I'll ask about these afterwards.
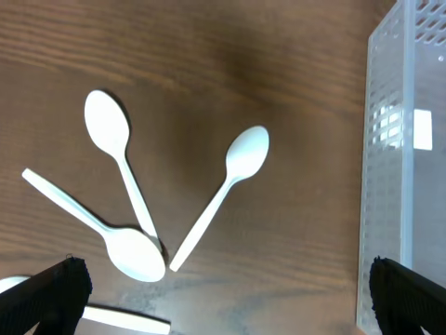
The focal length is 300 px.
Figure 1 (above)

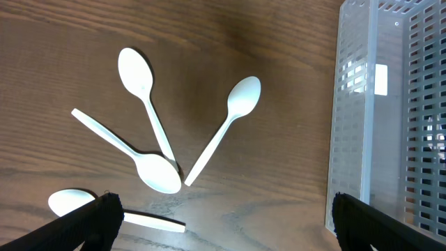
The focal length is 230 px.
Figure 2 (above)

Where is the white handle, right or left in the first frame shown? left
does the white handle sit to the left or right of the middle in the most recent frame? left
